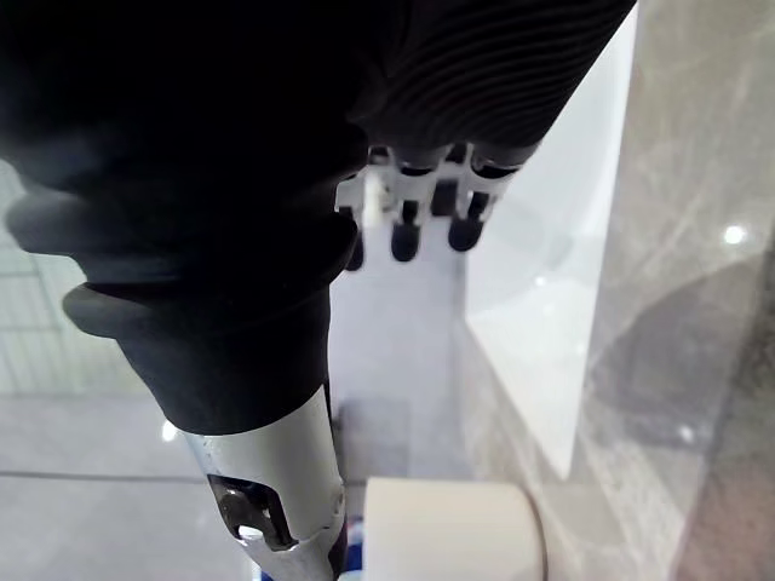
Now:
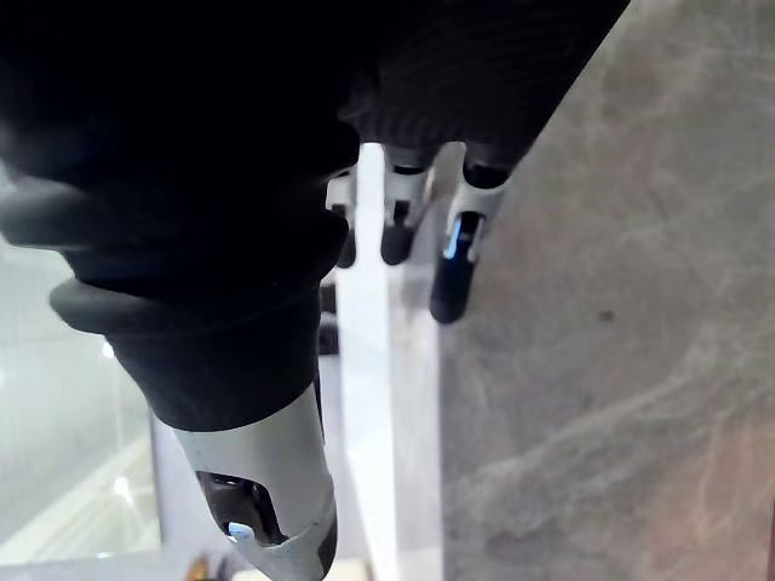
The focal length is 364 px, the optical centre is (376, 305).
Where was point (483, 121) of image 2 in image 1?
on the gripper
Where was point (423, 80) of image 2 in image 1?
on the gripper
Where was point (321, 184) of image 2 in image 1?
on the gripper
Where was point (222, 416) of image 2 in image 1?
on the gripper
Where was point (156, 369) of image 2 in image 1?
on the gripper
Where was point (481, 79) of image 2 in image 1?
on the gripper
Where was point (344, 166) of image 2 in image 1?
on the gripper
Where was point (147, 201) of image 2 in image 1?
on the gripper
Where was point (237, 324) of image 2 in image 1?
on the gripper
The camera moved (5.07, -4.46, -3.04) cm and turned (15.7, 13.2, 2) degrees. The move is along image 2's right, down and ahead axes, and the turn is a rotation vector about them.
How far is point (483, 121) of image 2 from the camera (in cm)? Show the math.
In image 1: it moves with the camera, so can't triangulate
Estimated depth ≈ 7.6 cm
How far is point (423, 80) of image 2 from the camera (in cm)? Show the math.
In image 1: it moves with the camera, so can't triangulate
Estimated depth ≈ 6.5 cm
